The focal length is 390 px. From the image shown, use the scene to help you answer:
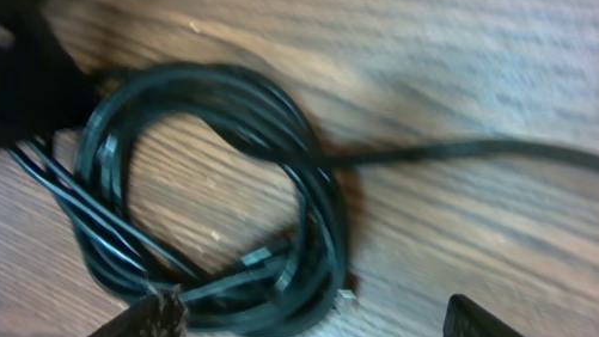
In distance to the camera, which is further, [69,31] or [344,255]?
[69,31]

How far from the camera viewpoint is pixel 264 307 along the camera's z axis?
0.15 m

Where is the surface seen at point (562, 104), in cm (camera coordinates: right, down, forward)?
(8.9, -2.2, 12.6)

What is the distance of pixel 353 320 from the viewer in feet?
0.50

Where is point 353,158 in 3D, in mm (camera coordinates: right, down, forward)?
(21, -4, 147)

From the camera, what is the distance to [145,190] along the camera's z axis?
0.17m

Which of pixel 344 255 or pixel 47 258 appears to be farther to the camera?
pixel 47 258

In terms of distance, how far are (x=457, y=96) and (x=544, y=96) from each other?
0.03 meters

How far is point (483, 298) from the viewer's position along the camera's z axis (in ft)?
0.45

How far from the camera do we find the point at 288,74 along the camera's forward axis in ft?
0.50

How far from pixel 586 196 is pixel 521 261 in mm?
31

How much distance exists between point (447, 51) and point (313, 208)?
7.5 centimetres

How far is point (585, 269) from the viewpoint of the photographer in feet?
0.42

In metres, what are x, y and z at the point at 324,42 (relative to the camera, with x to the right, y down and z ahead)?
(0.010, -0.048, 0.148)

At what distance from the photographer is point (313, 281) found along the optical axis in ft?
0.49

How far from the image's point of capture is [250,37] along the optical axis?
15.6 centimetres

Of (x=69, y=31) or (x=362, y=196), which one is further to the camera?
(x=69, y=31)

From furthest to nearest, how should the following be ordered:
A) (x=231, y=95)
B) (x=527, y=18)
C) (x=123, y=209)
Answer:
(x=123, y=209) → (x=231, y=95) → (x=527, y=18)

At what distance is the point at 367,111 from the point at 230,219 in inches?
2.83

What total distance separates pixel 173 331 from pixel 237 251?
7.0cm

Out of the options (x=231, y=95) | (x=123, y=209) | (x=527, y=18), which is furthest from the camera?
(x=123, y=209)

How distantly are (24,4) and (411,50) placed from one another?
0.13 metres

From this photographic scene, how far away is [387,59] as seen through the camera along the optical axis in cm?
14.2
